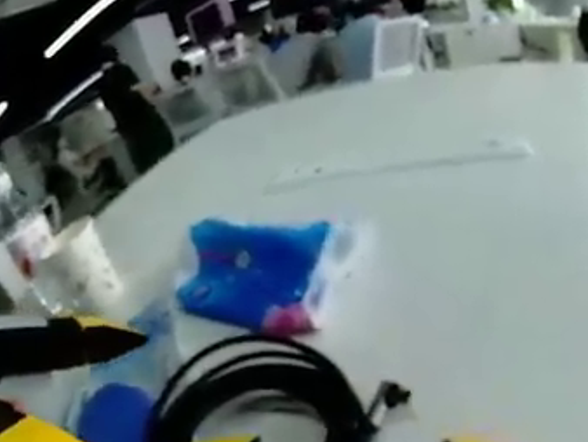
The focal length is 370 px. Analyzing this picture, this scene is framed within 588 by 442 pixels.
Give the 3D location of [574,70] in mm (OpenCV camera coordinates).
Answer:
(574, -357, 572)

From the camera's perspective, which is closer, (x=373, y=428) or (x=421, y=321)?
(x=373, y=428)

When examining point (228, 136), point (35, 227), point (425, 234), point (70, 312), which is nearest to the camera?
point (425, 234)

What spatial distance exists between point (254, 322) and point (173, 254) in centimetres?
18.4

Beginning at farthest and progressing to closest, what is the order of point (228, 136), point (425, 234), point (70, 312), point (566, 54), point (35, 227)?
point (566, 54) > point (228, 136) > point (70, 312) > point (35, 227) > point (425, 234)

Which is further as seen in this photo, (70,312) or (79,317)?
(70,312)

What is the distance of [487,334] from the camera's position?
162mm

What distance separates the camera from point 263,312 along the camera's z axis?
0.23 metres

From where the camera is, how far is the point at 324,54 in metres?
2.22

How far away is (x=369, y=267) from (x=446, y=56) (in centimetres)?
294.2

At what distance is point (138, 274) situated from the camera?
0.37 m

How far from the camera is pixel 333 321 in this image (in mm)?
213

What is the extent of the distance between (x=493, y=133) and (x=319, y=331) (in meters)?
0.32

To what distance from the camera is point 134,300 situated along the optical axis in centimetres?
32.6

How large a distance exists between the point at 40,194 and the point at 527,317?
16.020 ft

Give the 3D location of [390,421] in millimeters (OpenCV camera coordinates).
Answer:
(42, 89, 143)

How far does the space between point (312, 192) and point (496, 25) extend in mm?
2953

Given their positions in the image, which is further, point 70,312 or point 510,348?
point 70,312

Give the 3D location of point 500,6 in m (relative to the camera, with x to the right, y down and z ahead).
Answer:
(1.698, -2.014, 2.494)

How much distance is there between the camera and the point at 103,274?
328 mm

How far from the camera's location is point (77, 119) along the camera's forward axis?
3992mm

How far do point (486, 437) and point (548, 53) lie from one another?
4540 mm

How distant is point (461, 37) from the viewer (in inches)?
96.36
